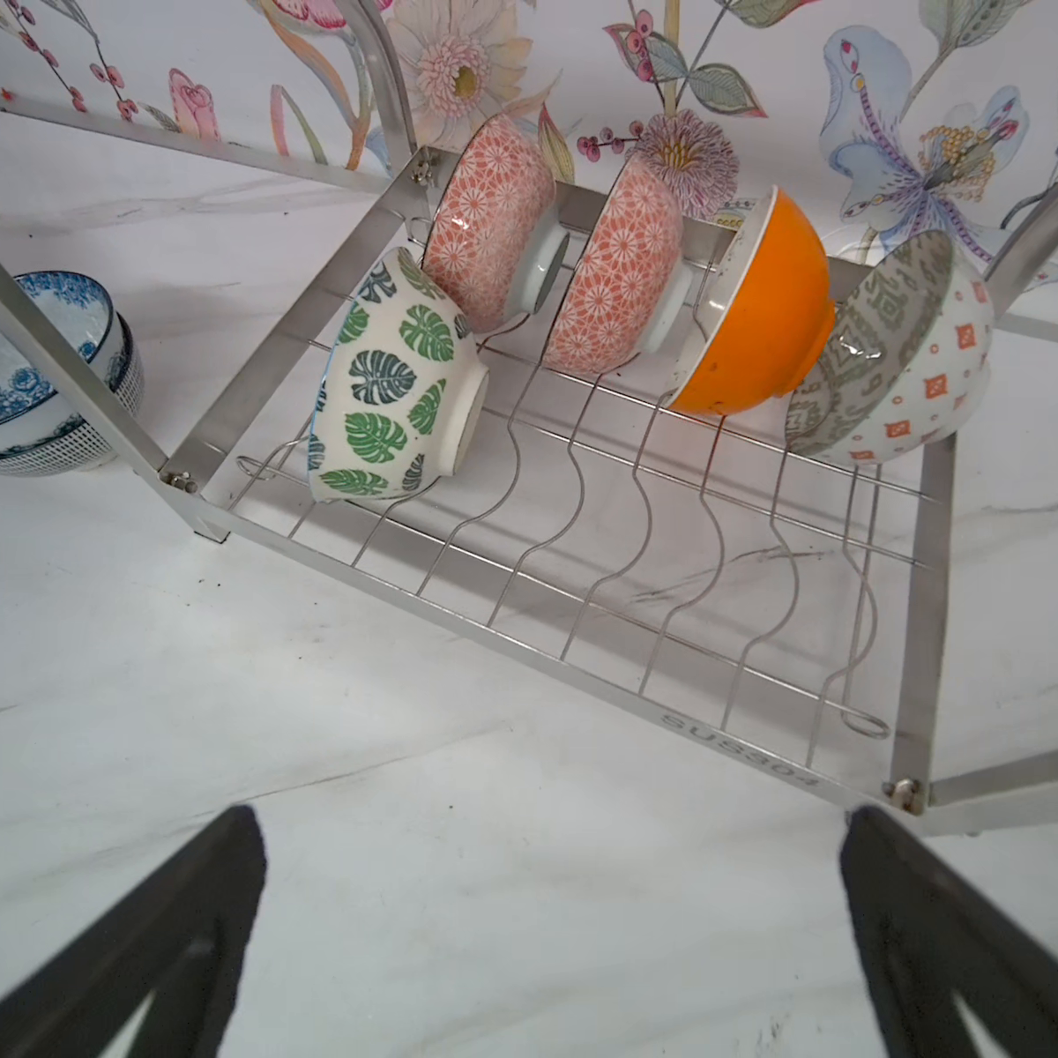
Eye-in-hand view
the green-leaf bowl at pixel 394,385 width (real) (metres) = 0.066
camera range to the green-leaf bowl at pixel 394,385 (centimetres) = 24.4
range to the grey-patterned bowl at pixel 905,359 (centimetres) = 25.9
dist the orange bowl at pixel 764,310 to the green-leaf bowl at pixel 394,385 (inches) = 6.6
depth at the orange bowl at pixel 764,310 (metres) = 0.270
